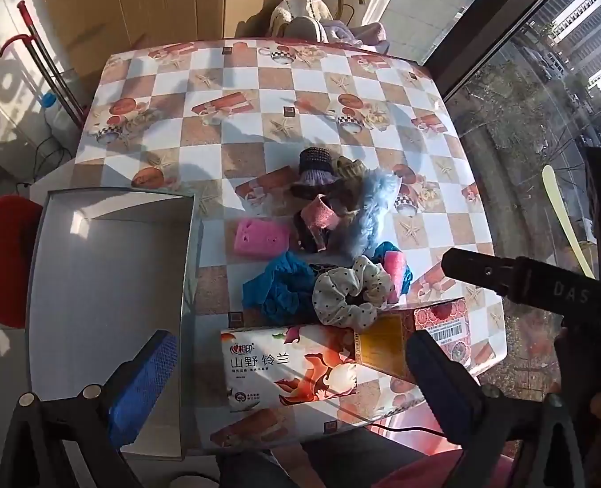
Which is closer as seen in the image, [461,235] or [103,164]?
[103,164]

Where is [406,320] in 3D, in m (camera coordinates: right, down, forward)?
(0.103, 0.074, 0.244)

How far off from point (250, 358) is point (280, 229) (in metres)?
0.17

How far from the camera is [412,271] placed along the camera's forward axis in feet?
1.36

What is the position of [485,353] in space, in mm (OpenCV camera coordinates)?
(363, 207, 412)

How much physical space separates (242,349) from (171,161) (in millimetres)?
289

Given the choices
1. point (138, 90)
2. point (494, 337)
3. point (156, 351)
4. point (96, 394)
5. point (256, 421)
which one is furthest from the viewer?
point (494, 337)

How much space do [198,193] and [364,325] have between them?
281 millimetres

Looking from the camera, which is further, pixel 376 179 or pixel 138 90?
pixel 138 90

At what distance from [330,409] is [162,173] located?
41.8 cm

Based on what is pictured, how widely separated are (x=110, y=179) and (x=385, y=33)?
0.83 m

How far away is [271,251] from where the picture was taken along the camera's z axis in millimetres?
348

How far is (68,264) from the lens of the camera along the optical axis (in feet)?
0.90

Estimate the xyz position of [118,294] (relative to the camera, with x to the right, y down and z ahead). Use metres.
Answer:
(-0.243, 0.065, 0.303)

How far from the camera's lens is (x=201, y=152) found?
0.38 meters

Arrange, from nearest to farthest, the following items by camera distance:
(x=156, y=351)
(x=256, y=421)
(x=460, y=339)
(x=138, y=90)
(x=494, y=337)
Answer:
(x=156, y=351) → (x=460, y=339) → (x=256, y=421) → (x=138, y=90) → (x=494, y=337)

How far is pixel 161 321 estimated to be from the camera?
1.016ft

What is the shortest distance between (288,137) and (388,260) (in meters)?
0.25

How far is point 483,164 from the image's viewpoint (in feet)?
2.15

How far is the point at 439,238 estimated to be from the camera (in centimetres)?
44.5

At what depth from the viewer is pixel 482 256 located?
129 millimetres

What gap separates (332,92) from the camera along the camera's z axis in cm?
47.2

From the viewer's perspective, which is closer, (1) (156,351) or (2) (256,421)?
(1) (156,351)
